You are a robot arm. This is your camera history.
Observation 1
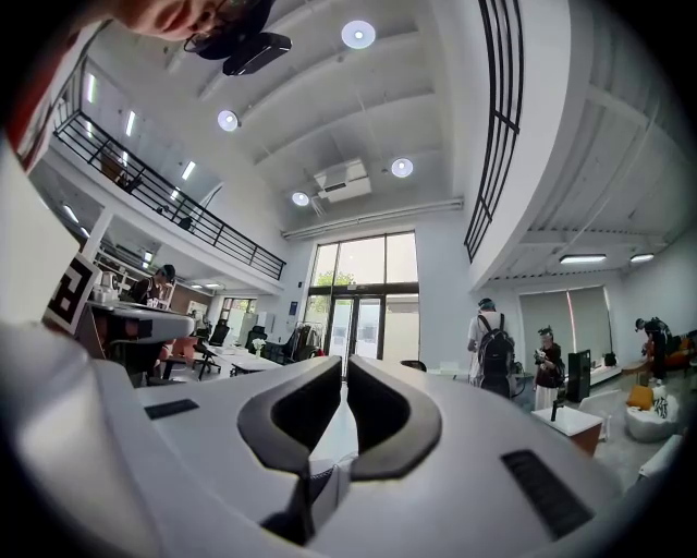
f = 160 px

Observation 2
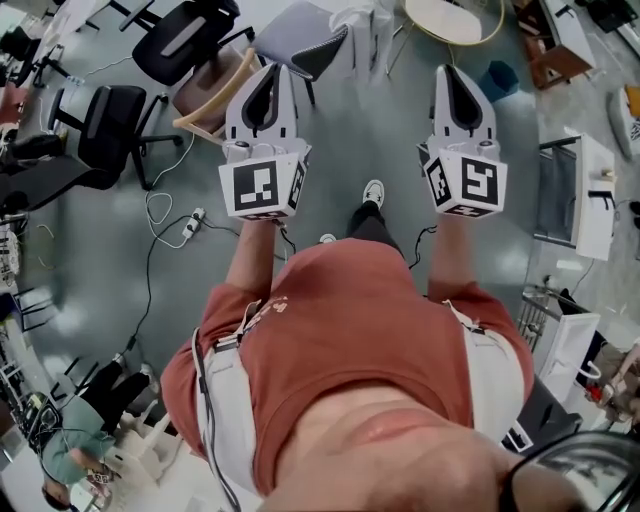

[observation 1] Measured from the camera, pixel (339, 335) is 16 feet away.
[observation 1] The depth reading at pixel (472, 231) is 11 feet.
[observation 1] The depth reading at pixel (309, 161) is 15 feet.
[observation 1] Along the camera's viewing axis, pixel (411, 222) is 16 feet out.
